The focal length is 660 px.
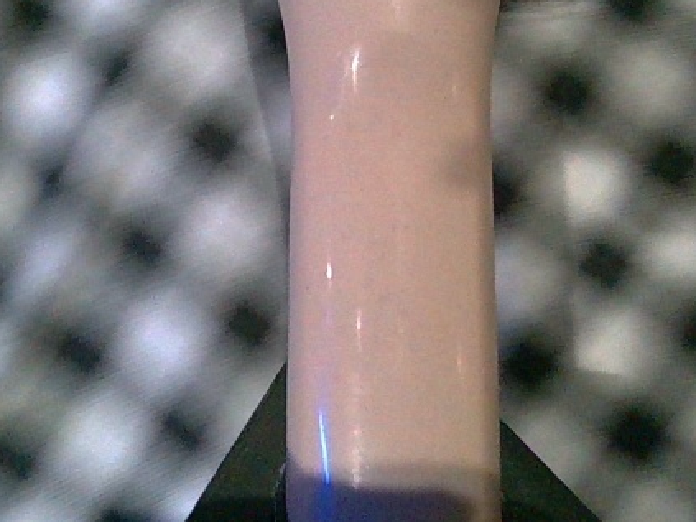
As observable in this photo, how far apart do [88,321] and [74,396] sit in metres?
0.015

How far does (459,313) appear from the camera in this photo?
7.2 centimetres

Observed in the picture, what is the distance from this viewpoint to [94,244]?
129 millimetres

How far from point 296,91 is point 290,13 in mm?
11

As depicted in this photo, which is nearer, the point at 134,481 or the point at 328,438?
the point at 328,438

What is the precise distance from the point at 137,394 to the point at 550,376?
0.081 meters

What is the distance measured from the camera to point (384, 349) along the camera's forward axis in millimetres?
70

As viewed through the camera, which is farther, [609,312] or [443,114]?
[609,312]

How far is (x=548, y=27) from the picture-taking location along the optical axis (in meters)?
0.130

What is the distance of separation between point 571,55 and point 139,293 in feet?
0.321

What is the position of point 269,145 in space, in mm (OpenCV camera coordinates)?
(-16, -23, 127)

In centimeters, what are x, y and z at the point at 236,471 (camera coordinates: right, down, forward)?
(-1.3, 2.4, 7.4)

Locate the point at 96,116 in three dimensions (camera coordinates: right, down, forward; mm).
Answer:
(-51, -29, 129)

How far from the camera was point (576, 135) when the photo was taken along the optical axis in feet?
0.429

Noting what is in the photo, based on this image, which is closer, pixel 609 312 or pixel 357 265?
pixel 357 265

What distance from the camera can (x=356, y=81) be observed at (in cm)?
7.5

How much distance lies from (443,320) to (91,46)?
0.098m

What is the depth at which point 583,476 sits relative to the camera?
13.1 centimetres

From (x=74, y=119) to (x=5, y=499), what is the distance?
7.8 centimetres

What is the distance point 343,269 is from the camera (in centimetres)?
7.2

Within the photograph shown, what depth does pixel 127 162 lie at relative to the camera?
128 mm
